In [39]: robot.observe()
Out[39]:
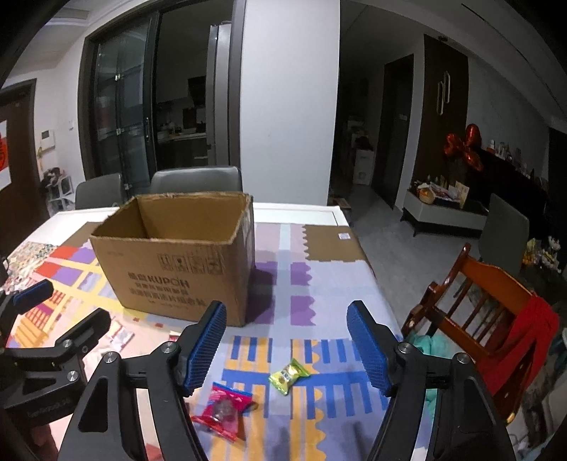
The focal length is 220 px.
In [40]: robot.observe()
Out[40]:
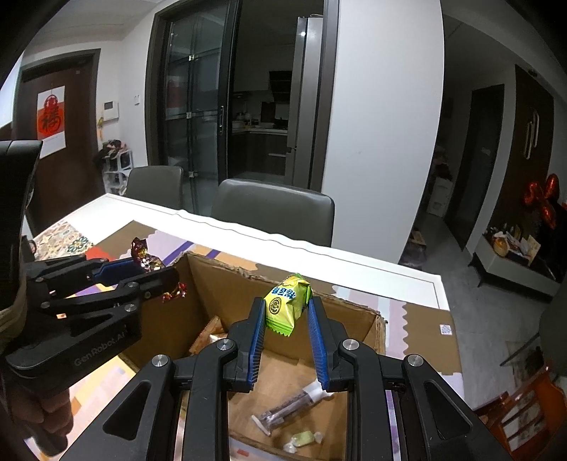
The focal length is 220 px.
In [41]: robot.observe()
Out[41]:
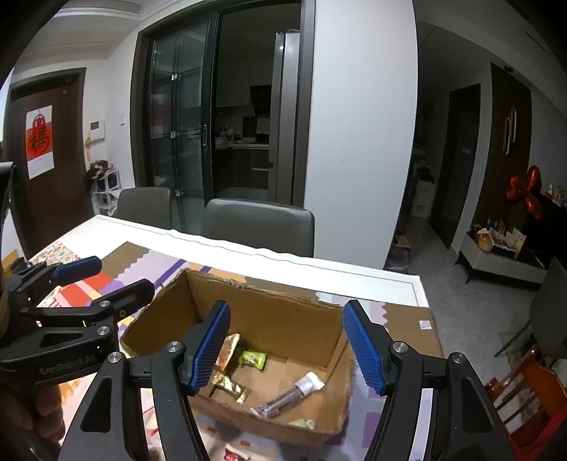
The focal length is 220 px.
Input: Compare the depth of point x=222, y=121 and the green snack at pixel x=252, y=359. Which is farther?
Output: point x=222, y=121
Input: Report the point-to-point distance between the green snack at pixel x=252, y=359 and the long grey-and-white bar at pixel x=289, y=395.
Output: 0.084 m
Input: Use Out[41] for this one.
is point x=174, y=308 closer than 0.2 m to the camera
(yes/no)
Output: no
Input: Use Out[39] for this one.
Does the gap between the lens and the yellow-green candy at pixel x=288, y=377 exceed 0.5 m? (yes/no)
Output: no
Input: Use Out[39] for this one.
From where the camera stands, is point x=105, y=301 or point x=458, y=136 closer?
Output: point x=105, y=301
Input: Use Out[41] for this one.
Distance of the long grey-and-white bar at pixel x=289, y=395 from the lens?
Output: 0.244 m
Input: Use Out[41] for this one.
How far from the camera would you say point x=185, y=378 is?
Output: 0.062 m
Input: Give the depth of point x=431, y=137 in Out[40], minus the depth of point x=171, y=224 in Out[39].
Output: 0.495 m
